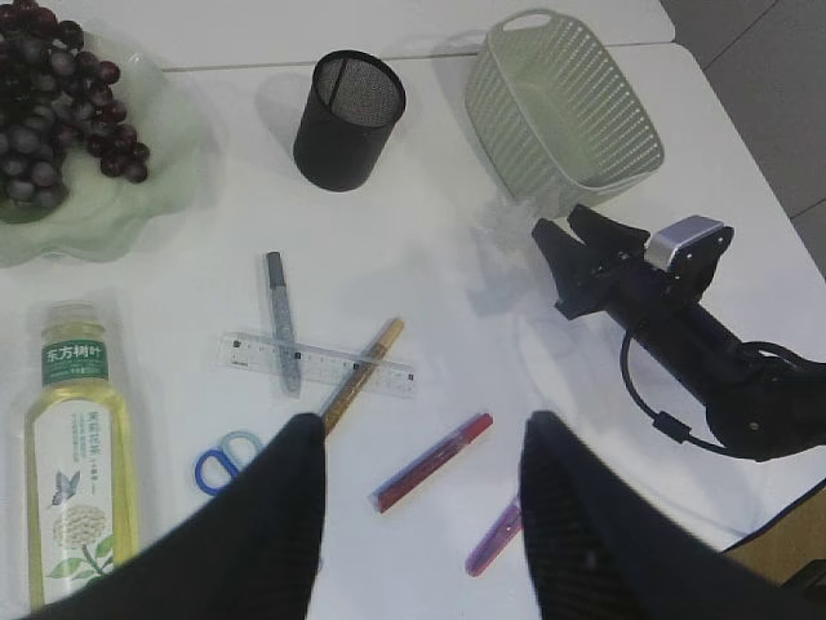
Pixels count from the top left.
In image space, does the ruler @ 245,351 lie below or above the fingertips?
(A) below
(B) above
(B)
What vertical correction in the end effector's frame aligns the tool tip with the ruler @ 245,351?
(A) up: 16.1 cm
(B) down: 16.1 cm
(B)
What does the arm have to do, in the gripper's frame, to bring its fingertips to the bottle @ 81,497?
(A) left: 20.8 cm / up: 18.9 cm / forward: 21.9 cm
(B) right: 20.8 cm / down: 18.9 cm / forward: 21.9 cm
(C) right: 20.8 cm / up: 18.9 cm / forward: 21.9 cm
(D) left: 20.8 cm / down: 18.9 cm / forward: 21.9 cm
(D)
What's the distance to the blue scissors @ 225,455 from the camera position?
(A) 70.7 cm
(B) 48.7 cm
(B)
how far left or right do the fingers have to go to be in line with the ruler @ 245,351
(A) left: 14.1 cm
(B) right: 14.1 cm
(A)
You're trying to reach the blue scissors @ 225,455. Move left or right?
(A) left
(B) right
(A)
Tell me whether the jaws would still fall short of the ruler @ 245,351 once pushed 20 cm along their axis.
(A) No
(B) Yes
(B)
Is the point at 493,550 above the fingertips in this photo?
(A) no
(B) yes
(A)
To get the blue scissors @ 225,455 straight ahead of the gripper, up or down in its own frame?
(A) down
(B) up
(A)
